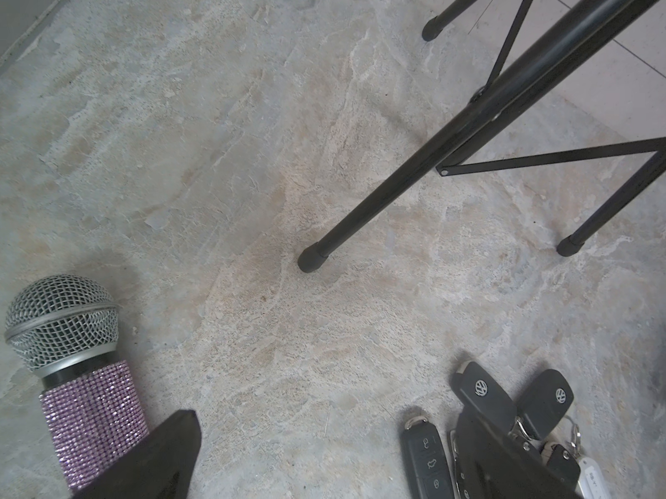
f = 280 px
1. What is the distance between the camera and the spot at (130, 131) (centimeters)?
23cm
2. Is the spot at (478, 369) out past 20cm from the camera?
yes
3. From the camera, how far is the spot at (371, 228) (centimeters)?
26cm
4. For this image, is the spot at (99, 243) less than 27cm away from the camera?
yes
